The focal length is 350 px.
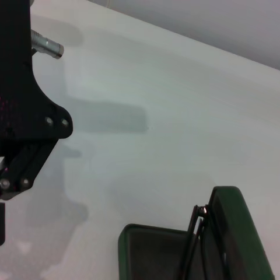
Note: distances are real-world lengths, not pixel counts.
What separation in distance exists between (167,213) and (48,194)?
115 mm

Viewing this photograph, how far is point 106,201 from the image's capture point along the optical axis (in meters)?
0.327

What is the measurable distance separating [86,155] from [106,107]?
8.8 centimetres

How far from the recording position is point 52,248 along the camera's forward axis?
0.908 feet

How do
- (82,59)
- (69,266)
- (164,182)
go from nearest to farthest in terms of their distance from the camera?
(69,266) < (164,182) < (82,59)

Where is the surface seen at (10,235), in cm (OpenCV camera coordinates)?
(-9.9, 7.3, 27.2)

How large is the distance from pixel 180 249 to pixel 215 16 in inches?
18.53

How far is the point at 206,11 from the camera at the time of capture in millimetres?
637

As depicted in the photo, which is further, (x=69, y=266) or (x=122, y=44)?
(x=122, y=44)

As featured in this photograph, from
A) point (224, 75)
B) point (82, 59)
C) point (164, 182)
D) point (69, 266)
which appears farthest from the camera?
point (224, 75)

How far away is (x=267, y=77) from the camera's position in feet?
2.247

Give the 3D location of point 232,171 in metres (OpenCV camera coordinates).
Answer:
(0.113, 0.038, 0.430)

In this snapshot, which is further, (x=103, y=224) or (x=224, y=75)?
(x=224, y=75)

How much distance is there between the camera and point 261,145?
496mm

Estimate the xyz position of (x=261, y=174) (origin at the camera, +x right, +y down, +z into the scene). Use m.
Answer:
(0.152, 0.044, 0.446)

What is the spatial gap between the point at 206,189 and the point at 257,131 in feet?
0.583

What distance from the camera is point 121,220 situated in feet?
1.042

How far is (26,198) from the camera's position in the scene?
0.298 meters

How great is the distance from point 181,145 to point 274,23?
14.87 inches

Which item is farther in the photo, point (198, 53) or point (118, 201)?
point (198, 53)

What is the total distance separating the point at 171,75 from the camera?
1.791 ft

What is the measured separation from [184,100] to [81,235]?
276 millimetres

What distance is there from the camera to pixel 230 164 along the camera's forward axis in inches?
17.26
